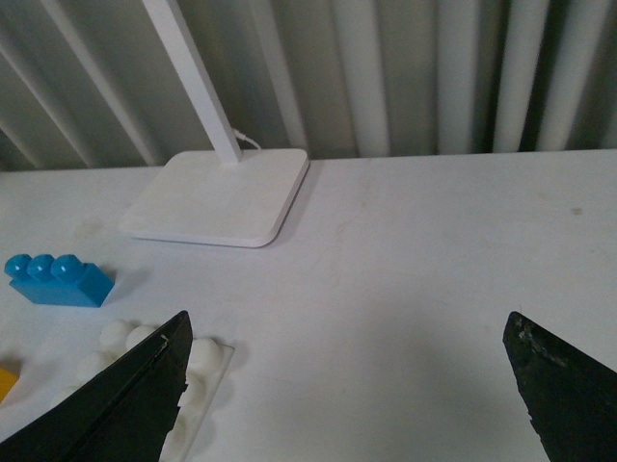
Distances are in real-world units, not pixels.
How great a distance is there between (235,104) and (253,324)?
0.334 metres

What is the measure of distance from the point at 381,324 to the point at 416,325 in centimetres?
2.9

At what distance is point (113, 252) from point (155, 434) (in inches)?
17.81

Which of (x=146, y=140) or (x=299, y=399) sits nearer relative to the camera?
(x=299, y=399)

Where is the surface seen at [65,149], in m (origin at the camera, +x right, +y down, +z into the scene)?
(-0.440, -0.156, 0.687)

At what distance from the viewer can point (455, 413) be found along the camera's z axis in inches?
10.06

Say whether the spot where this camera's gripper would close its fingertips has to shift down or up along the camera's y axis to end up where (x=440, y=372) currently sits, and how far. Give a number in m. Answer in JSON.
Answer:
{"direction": "down", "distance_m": 0.077}

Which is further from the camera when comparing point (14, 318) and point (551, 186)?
point (14, 318)

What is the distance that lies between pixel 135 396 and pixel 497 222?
364 mm

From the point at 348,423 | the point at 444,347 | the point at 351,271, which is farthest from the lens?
the point at 351,271

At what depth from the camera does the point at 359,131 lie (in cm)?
50.8

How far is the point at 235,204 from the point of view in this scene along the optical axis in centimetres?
45.5

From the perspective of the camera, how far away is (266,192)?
455 mm

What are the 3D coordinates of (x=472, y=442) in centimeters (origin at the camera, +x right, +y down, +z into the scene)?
(10.4, 13.1, 24.1)

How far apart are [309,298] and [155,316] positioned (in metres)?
0.161

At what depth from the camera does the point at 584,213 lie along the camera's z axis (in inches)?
13.69

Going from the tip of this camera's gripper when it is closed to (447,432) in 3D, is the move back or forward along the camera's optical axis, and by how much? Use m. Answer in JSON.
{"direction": "forward", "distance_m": 0.149}

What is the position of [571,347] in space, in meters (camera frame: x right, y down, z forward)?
(0.057, 0.024, 0.082)

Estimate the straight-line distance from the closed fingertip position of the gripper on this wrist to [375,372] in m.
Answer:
0.210

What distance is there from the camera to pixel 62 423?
6.4 centimetres

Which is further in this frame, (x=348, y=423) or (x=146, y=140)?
(x=146, y=140)

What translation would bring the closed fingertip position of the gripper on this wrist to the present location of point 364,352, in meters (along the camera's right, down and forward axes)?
(0.037, 0.070, 0.203)

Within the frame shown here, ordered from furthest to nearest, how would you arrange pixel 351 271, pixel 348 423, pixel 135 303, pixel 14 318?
1. pixel 14 318
2. pixel 135 303
3. pixel 351 271
4. pixel 348 423

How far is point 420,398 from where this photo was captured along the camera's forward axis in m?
0.268

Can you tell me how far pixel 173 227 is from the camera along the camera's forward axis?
454 mm

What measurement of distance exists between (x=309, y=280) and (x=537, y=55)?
0.314m

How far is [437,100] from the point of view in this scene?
1.527ft
